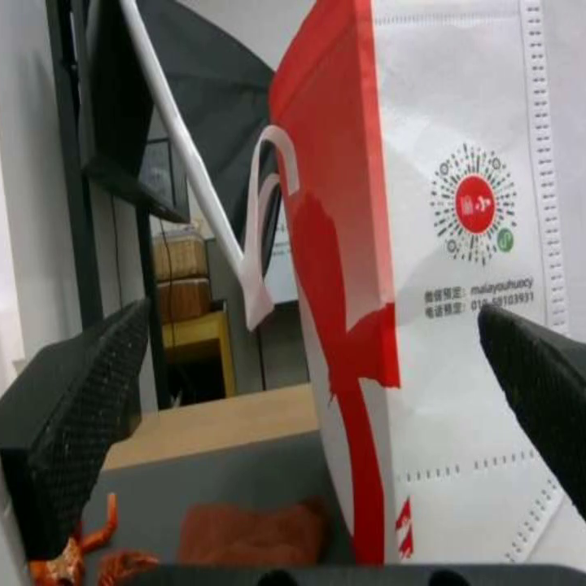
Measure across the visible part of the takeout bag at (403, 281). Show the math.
Physical span ≈ 17.6 cm
Endpoints: (299, 290), (562, 269)
Span in the image = √((562 - 299)² + (290 - 269)²) = 264 px
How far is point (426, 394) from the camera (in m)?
0.215
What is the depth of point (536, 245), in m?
0.217
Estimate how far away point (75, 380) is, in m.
0.080
